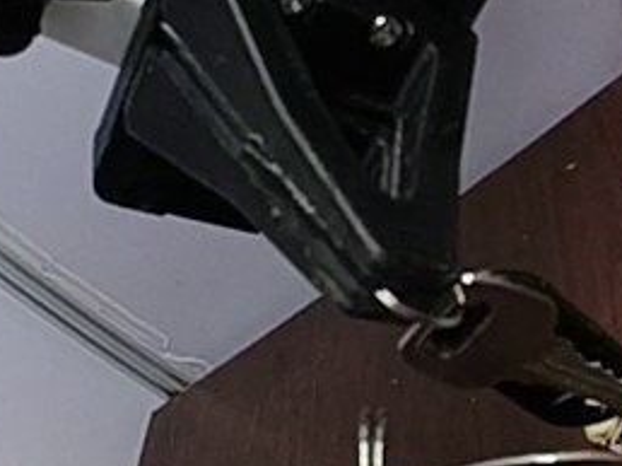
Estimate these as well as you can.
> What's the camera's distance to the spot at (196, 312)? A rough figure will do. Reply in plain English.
Estimated at 953 mm.
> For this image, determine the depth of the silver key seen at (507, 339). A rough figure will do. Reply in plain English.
It's about 127 mm away.
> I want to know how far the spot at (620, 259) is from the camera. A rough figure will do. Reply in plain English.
Somewhere near 522 mm.
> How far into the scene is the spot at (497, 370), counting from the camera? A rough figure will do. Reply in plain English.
Close to 131 mm.
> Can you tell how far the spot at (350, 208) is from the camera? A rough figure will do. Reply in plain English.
119 mm or so.
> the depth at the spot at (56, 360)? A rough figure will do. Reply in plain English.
Its depth is about 921 mm.
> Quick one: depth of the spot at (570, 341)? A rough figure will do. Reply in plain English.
136 mm from the camera.
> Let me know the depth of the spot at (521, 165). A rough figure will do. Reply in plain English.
I'd estimate 691 mm.
